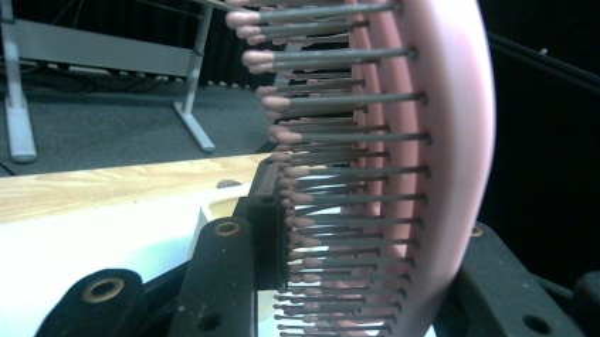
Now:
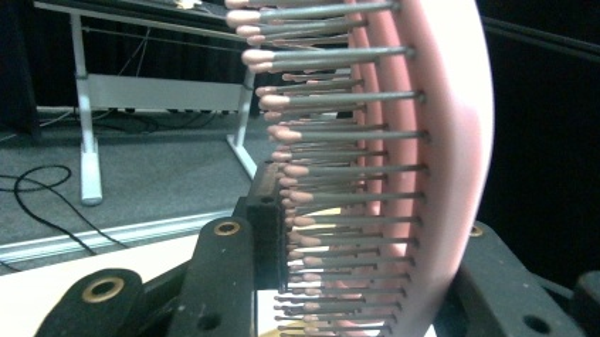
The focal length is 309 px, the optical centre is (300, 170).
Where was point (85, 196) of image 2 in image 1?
[16, 153]
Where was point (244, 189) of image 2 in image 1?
[193, 155]
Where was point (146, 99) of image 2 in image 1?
[84, 55]
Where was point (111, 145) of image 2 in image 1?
[43, 102]
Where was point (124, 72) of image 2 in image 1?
[58, 22]
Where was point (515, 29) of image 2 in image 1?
hidden
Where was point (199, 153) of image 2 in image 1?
[144, 118]
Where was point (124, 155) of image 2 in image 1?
[59, 114]
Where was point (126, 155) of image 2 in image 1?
[62, 114]
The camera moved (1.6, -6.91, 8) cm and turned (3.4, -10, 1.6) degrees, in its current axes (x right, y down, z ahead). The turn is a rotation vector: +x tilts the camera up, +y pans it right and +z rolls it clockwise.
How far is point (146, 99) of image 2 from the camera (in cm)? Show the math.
In image 1: (84, 55)
Lens distortion: small
Corrected for the turn = (84, 55) rotated by (-3.4, 10, -1.6) degrees = (157, 90)
Shift in x = 157 - 146 = 11 px
Pixels from centre = 157 - 300 = -143 px
Depth = (focal length * move right - pixels from centre * move ahead) / shift = (309 * 1.6 - (-143) * 8) / 11 = (494.4 - (-1144)) / 11 = 1638.4 / 11 = 148.9 cm
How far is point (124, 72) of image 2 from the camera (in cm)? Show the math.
In image 1: (58, 22)
Lens distortion: small
Corrected for the turn = (58, 22) rotated by (-3.4, 10, -1.6) degrees = (136, 63)
Shift in x = 136 - 124 = 12 px
Pixels from centre = 136 - 300 = -164 px
Depth = (focal length * move right - pixels from centre * move ahead) / shift = (309 * 1.6 - (-164) * 8) / 12 = (494.4 - (-1312)) / 12 = 1806.4 / 12 = 150.5 cm
